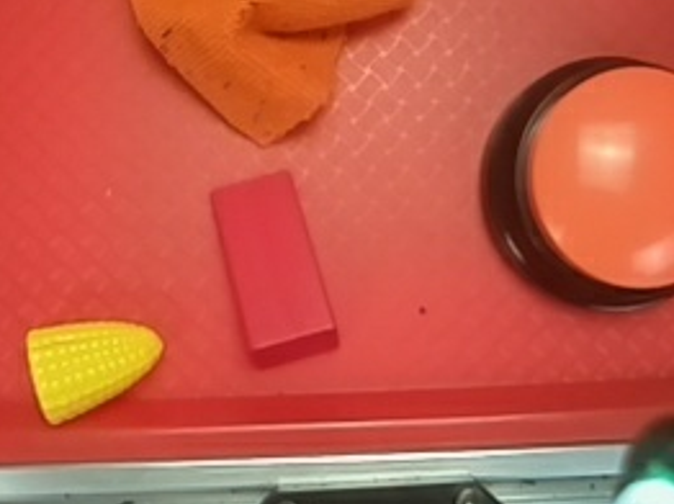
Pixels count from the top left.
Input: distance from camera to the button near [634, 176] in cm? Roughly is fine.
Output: 27 cm
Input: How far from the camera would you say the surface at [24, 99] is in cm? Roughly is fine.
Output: 30 cm
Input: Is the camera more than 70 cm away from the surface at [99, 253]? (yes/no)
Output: No
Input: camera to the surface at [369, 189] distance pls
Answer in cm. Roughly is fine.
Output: 30 cm
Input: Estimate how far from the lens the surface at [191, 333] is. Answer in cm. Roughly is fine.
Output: 30 cm
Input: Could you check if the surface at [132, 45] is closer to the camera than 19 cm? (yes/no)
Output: No
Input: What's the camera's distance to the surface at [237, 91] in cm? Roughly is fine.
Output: 29 cm
